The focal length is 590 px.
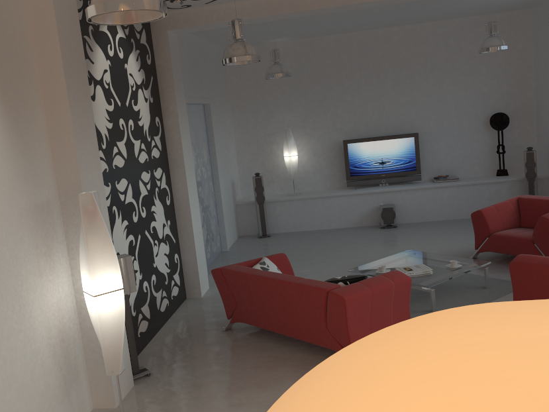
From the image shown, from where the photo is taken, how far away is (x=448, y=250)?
27.8 ft

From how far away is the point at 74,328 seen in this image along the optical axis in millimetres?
4522

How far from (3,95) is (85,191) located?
949 mm

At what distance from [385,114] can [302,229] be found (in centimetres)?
262

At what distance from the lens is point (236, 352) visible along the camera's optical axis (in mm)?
5563

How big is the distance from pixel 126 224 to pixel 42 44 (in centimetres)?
200

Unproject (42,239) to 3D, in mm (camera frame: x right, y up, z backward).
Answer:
(-1666, -240, -4161)

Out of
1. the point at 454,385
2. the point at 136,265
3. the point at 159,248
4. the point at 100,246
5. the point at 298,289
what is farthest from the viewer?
the point at 159,248

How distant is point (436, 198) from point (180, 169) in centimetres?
523

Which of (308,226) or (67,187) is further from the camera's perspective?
(308,226)

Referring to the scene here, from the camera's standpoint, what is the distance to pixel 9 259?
375cm

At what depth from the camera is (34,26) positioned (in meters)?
4.25

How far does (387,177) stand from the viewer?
10923mm

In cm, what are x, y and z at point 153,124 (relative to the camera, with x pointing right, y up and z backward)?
(-140, 94, -674)

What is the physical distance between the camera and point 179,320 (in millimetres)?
6627

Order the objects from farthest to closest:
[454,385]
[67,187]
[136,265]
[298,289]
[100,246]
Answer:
[136,265] → [298,289] → [67,187] → [100,246] → [454,385]

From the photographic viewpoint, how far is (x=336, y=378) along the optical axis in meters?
1.19

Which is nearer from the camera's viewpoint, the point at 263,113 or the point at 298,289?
the point at 298,289

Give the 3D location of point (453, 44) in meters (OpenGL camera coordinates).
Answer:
(3.21, 2.89, -10.61)

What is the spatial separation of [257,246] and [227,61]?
4.94 metres

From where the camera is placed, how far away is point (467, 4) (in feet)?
29.5

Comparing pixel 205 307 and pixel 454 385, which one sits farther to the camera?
pixel 205 307

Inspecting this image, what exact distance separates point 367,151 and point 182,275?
16.1ft
